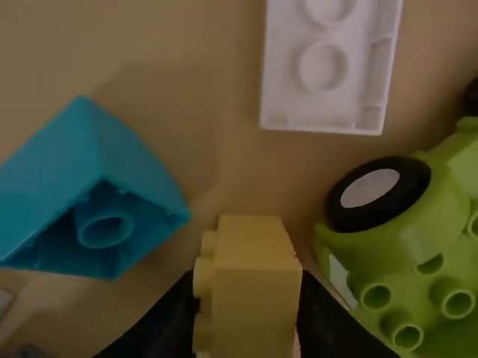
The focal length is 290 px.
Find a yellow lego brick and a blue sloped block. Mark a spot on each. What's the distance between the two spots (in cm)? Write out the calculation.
Yellow lego brick: at (248, 268), depth ≈ 6.4 cm
Blue sloped block: at (87, 154), depth ≈ 6.5 cm
Gap across the image ≈ 4.4 cm
Depth gap = 6.5 − 6.4 = 0.1 cm
Distance = √(gap across the image² + depth gap²) = √(4.4² + 0.1²) = 4.4 cm
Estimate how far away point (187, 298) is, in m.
0.07
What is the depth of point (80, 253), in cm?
7.9
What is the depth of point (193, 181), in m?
0.09
